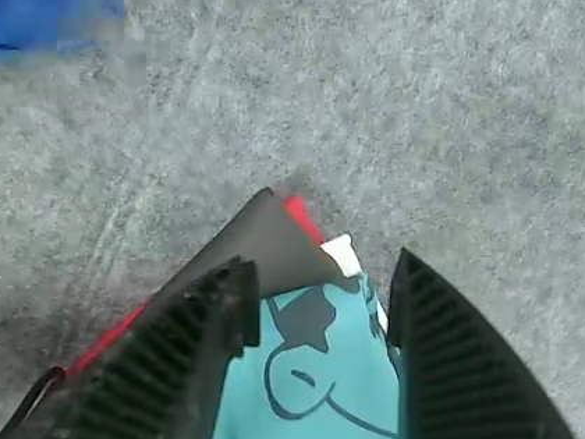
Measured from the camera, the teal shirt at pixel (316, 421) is 0.226 meters away.
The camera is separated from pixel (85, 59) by 0.241 meters.
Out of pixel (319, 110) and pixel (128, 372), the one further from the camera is pixel (319, 110).
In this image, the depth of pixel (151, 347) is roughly 0.107 meters.
